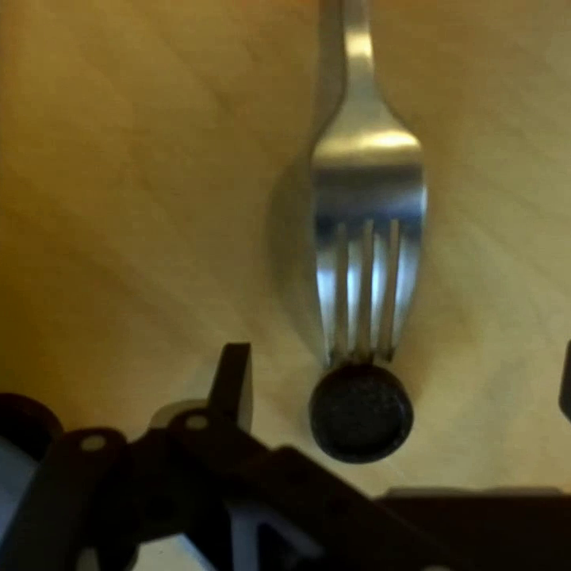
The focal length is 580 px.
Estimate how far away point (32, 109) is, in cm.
13.8
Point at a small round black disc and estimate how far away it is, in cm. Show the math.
Location: (358, 407)
Edge pixels: (310, 413), (412, 413)
Apparent size = 412 - 310 = 102 px
Real size ≈ 3.0 cm
Depth = focal length · real size / apparent size = 580 · 3.0 / 102 = 17.1 cm
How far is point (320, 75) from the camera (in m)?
0.14
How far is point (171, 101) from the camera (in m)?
0.14
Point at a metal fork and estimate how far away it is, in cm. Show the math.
Location: (365, 155)
Edge pixels: (312, 183), (423, 177)
Apparent size = √((423 - 312)² + (183 - 177)²) = 111 px
Real size ≈ 2.5 cm
Depth = focal length · real size / apparent size = 580 · 2.5 / 111 = 13.1 cm
